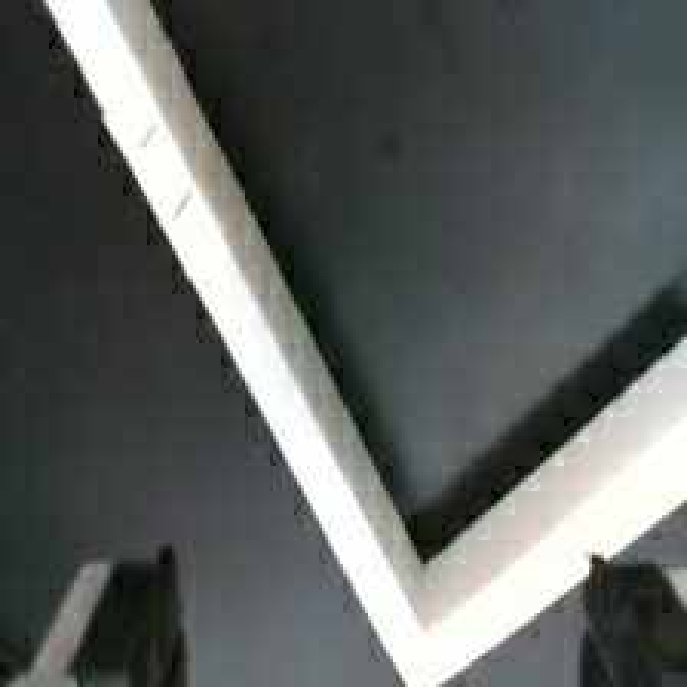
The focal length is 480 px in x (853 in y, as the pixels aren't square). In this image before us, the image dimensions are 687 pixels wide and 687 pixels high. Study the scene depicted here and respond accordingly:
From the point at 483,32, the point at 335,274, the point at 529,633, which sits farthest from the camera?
the point at 529,633

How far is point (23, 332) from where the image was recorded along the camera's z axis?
0.269 m

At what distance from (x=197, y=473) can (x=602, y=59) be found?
23.3 cm

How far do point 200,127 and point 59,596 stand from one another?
0.216 metres

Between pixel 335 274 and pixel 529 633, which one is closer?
pixel 335 274

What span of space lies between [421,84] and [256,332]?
9.5 cm

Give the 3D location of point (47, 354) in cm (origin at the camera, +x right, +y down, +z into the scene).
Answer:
(-16.7, 0.5, 27.1)

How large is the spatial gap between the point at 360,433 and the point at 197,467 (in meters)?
0.096

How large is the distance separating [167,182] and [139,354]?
83mm

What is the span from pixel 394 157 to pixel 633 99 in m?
0.099

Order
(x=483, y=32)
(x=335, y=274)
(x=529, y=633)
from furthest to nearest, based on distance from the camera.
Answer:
(x=529, y=633)
(x=335, y=274)
(x=483, y=32)

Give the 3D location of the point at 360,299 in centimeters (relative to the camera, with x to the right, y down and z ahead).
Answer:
(0.6, -1.1, 23.9)

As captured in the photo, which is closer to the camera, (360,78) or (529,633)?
(360,78)

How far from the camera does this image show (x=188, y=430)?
27.2 centimetres

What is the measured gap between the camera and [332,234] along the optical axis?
23.2 cm

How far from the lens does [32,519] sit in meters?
0.303

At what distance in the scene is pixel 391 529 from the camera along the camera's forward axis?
25.5 cm

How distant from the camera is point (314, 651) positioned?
0.304m

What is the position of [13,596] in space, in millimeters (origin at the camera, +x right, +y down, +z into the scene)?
(-224, 97, 323)

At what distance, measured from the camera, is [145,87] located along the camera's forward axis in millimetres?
195

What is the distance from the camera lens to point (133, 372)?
0.875 ft

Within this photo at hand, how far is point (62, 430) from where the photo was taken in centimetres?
28.3
